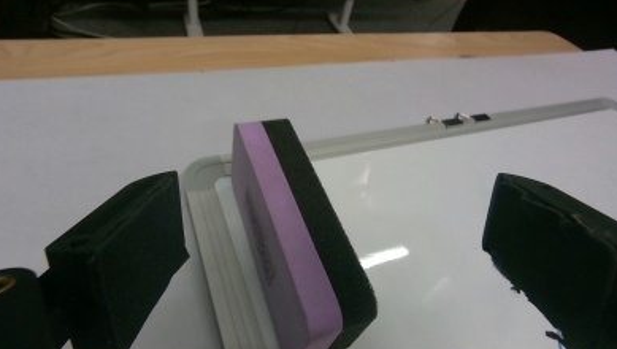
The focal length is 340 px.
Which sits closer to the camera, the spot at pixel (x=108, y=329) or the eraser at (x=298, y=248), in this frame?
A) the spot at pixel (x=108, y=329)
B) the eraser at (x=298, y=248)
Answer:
A
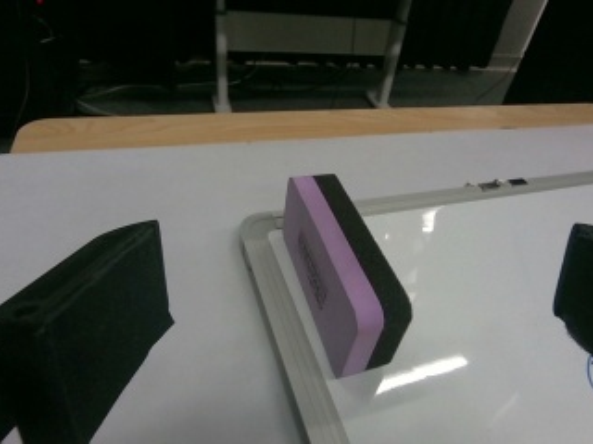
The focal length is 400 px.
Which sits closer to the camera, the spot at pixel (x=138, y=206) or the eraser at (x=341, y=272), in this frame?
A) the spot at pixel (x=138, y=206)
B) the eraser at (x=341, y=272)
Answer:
B
